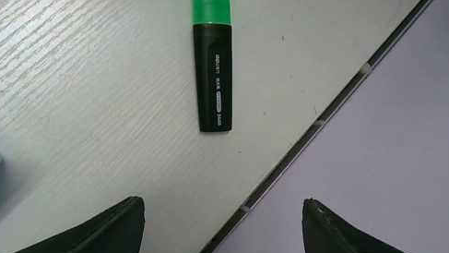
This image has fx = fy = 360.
Which way is the green-capped highlighter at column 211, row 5, left or right of the gripper jaws? Answer in a sentence. In the photo, the green-capped highlighter is found to the left of the gripper.
Measured only along the gripper's pointing direction, how far away from the fingertips is the green-capped highlighter (cm)? Answer in a sentence. The approach depth from the fingertips to the green-capped highlighter is about 15.4 cm.
